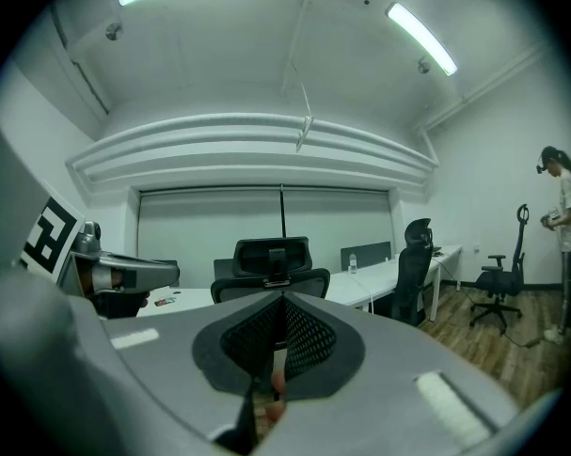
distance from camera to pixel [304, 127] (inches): 38.8
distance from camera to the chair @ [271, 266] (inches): 18.9
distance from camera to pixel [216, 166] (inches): 52.0
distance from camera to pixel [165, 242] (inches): 50.5
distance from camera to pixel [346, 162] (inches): 58.9
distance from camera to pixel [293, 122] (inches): 37.0
